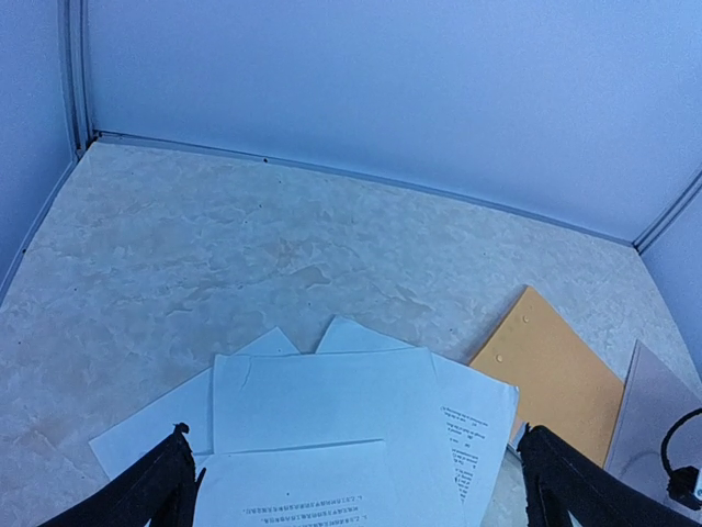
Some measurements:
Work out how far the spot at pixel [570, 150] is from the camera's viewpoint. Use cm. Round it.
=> 58
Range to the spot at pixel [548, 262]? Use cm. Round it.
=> 58
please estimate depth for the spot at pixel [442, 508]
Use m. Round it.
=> 0.29
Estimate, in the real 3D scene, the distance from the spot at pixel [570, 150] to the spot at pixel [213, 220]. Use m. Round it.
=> 0.58
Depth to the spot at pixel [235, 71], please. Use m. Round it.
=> 0.45
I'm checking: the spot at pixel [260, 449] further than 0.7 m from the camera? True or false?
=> false
